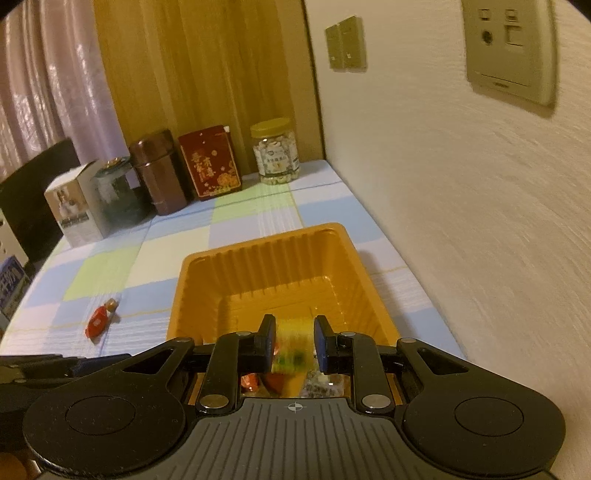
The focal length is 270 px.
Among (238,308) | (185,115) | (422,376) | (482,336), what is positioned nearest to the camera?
(422,376)

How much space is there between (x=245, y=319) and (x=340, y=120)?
424 mm

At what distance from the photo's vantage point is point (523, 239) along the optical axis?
0.487 ft

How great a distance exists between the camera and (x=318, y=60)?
1.688ft

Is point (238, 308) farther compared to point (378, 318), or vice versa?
point (238, 308)

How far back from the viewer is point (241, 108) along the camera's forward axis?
0.595 metres

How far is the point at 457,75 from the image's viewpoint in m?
0.162

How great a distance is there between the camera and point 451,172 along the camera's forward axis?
221 millimetres

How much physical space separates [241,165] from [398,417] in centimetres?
70.7

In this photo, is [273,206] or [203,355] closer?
[203,355]

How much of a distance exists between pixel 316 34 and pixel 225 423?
2.205 ft

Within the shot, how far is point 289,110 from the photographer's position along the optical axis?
619 millimetres

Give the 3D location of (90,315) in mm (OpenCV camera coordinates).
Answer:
(-362, 107, 384)

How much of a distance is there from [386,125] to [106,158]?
1612 mm

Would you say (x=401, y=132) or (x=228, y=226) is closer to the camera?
(x=401, y=132)

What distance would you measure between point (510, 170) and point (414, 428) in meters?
0.190

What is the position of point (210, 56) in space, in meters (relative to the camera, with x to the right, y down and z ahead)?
(-0.196, -0.466, 0.499)

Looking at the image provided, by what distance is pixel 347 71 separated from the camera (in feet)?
1.274

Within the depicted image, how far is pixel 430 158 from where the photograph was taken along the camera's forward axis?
250 mm

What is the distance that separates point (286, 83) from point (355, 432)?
69.6cm

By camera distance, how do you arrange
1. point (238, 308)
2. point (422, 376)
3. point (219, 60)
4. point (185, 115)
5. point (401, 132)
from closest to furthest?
1. point (422, 376)
2. point (401, 132)
3. point (238, 308)
4. point (219, 60)
5. point (185, 115)

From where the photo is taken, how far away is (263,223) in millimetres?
509

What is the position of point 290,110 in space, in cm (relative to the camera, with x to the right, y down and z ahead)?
(-1.0, -36.1, 62.1)
